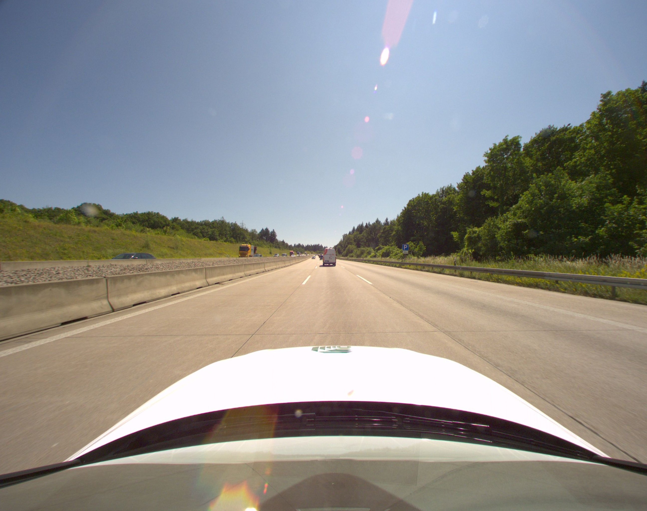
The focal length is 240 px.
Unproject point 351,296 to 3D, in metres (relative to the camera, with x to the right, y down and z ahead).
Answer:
(0.89, 1.58, 9.17)

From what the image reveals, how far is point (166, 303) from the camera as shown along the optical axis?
27.1 ft

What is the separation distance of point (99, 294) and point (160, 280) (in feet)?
8.59

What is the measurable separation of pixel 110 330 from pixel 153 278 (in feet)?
14.1

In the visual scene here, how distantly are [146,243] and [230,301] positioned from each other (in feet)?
154

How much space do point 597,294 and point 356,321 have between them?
9.05 metres

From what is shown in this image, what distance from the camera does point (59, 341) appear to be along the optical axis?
15.1ft

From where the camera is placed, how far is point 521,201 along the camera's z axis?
2198 centimetres

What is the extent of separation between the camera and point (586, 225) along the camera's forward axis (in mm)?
16796

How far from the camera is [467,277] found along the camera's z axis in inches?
631

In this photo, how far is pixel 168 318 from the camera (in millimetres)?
6156

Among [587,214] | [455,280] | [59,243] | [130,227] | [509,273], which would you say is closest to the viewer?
[509,273]

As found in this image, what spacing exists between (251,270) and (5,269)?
13622mm

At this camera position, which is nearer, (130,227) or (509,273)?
(509,273)

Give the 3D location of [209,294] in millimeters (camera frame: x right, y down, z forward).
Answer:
(-4955, 1665, 10098)

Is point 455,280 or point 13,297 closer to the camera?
point 13,297

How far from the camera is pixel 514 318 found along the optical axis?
18.7 feet

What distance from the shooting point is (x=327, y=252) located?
1366 inches

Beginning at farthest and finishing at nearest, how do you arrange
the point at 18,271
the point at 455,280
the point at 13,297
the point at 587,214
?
the point at 587,214 → the point at 455,280 → the point at 18,271 → the point at 13,297

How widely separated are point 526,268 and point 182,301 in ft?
56.7

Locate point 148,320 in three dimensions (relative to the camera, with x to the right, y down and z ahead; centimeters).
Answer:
(-449, 164, 607)

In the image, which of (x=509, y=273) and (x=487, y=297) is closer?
(x=487, y=297)

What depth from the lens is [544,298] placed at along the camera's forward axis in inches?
321
